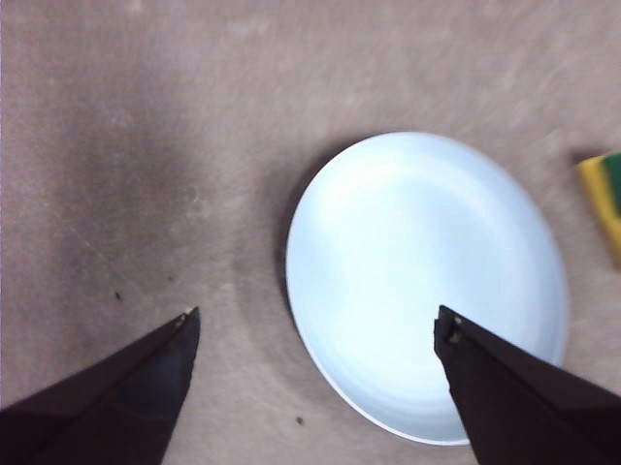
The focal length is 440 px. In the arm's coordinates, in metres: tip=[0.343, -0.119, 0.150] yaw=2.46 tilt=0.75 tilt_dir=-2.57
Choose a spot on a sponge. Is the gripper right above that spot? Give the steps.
Sponge: at (605, 200)
Going straight down, the gripper lands at: (252, 355)
Gap right in the image ≈ 0.285 m
Gap up in the image ≈ 0.130 m
Image right, in the arm's axes = (cos(yaw), sin(yaw)) = (cos(2.46), sin(2.46)) = (-0.777, 0.630)
Image up, in the arm's axes = (-sin(yaw), cos(yaw)) = (-0.630, -0.777)
Move = gap right · image right + gap up · image up = 0.285 · (-0.777, 0.630) + 0.130 · (-0.630, -0.777) = (-0.303, 0.079) m
Target = tip + move = (0.343, -0.119) + (-0.303, 0.079) = (0.040, -0.040) m
Length of the move = √((-0.303)² + 0.079²) = 0.313 m
Lined up (within 0.02 m)? 0.313 ≥ 0.02, so no
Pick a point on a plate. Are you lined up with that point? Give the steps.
Plate: at (427, 281)
Going straight down, the gripper lands at: (252, 355)
Gap right in the image ≈ 0.116 m
Gap up in the image ≈ 0.050 m
Image right, in the arm's axes = (cos(yaw), sin(yaw)) = (cos(2.46), sin(2.46)) = (-0.777, 0.630)
Image up, in the arm's axes = (-sin(yaw), cos(yaw)) = (-0.630, -0.777)
Move = gap right · image right + gap up · image up = 0.116 · (-0.777, 0.630) + 0.050 · (-0.630, -0.777) = (-0.122, 0.034) m
Target = tip + move = (0.343, -0.119) + (-0.122, 0.034) = (0.221, -0.085) m
Length of the move = √((-0.122)² + 0.034²) = 0.127 m
Lined up (within 0.02 m)? 0.127 ≥ 0.02, so no
